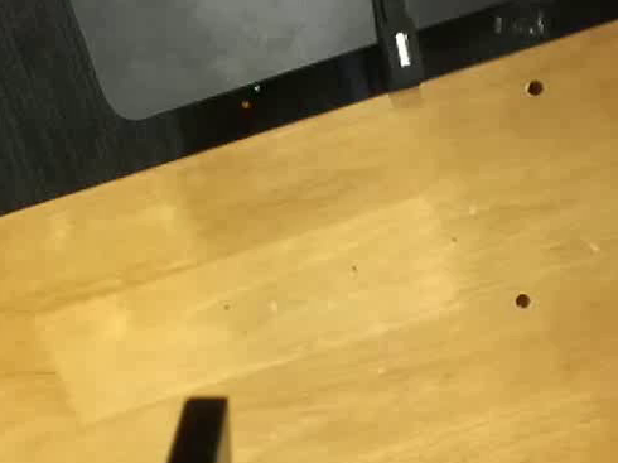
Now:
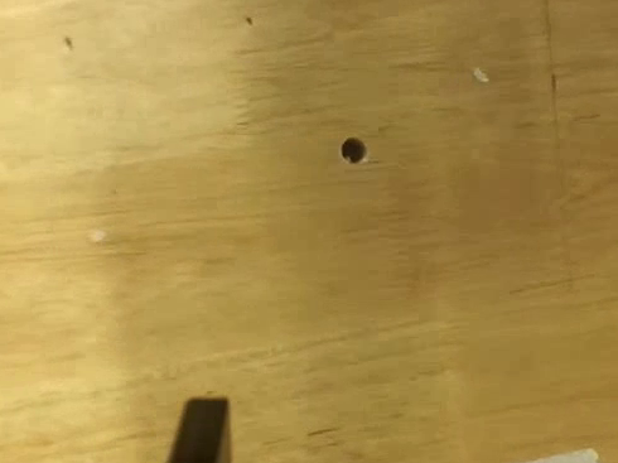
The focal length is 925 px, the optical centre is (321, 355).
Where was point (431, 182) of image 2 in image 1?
[571, 312]
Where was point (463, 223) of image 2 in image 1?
[593, 333]
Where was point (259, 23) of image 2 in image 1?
[460, 240]
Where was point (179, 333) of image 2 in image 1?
[434, 419]
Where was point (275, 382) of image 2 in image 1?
[491, 438]
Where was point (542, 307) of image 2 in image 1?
out of view
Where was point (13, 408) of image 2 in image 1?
out of view
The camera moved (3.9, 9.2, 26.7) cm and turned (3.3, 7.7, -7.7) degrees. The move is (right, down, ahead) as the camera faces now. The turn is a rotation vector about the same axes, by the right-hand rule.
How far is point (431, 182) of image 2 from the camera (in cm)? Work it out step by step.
In image 1: (571, 312)
Lens distortion: small
With the camera's turn undone = (571, 312) rotated by (-3.3, -7.7, 7.7) degrees = (442, 390)
Shift in y = 390 - 182 = 208 px
Pixels from centre = 390 - 355 = 35 px
Depth = (focal length * move down - pixels from centre * move ahead) / shift = (925 * 9.2 - 35 * 26.7) / 208 = (8510 - 934.5) / 208 = 7575.5 / 208 = 36.4 cm
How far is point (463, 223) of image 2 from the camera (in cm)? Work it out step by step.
In image 1: (593, 333)
Lens distortion: small
With the camera's turn undone = (593, 333) rotated by (-3.3, -7.7, 7.7) degrees = (460, 413)
Shift in y = 413 - 223 = 190 px
Pixels from centre = 413 - 355 = 58 px
Depth = (focal length * move down - pixels from centre * move ahead) / shift = (925 * 9.2 - 58 * 26.7) / 190 = (8510 - 1548.6) / 190 = 6961.4 / 190 = 36.6 cm
